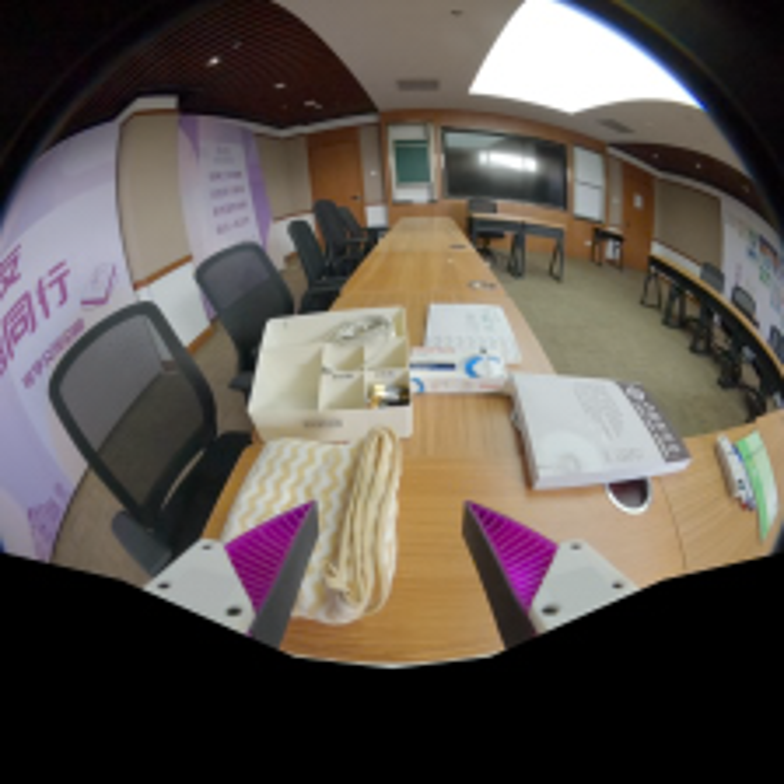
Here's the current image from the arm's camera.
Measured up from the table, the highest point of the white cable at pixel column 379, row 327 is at 0.105 m.
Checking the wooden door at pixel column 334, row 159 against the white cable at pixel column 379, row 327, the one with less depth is the white cable.
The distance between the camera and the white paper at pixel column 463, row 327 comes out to 0.628 m.
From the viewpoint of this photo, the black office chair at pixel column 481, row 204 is 3.817 m away.
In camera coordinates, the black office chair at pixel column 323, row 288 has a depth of 1.354 m.
